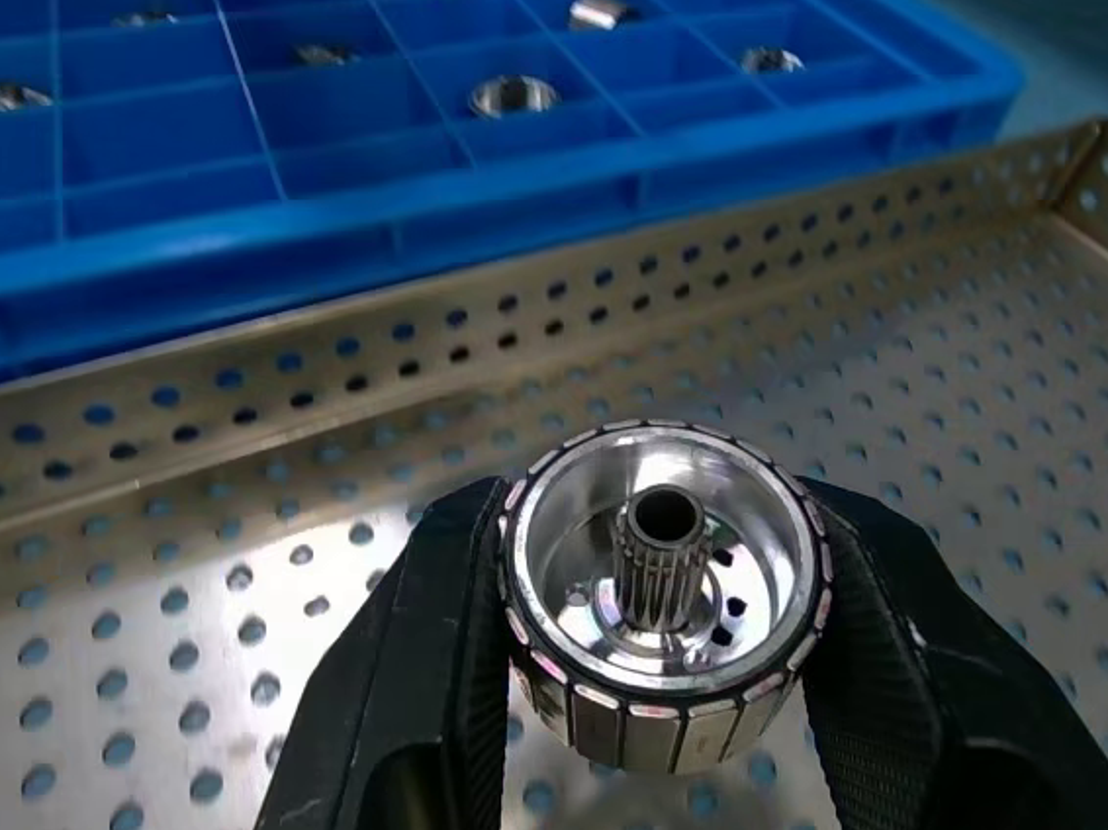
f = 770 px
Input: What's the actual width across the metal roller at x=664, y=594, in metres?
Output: 0.032 metres
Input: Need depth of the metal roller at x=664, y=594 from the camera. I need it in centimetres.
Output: 7.8 centimetres from the camera.
